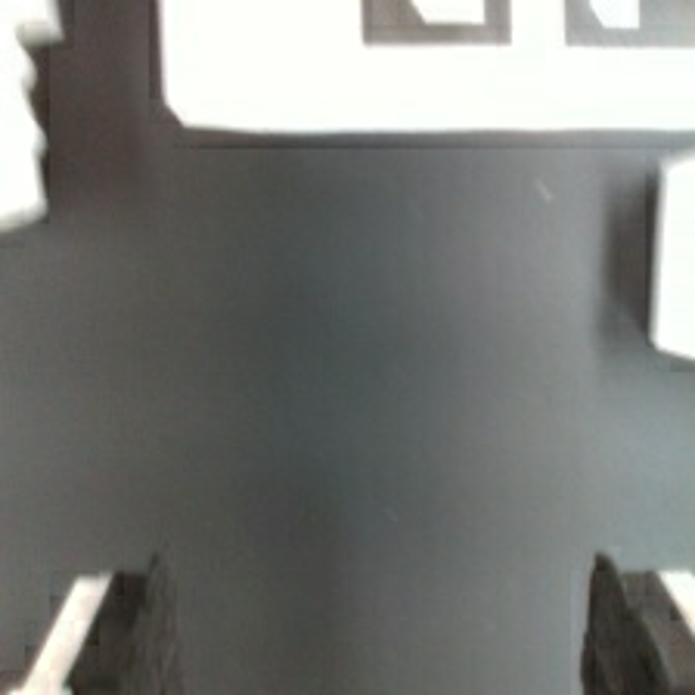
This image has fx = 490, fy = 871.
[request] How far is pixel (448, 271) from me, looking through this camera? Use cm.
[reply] 17 cm
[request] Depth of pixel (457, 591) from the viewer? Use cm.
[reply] 18 cm
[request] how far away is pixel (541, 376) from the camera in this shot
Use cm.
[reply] 17 cm
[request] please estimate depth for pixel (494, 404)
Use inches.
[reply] 7 in
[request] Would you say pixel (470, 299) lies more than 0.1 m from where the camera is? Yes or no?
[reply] yes
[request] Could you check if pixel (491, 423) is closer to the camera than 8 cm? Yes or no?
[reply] no
